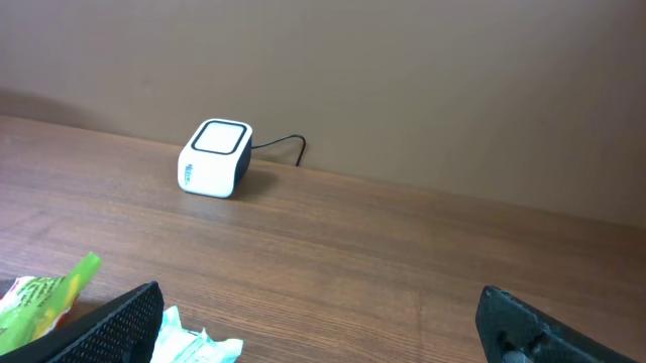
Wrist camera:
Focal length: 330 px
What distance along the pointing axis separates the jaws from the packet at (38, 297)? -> It's 0.129 m.
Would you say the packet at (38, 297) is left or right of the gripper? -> left
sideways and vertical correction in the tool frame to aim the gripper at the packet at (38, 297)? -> The gripper should go 0.232 m left and 0.127 m down.
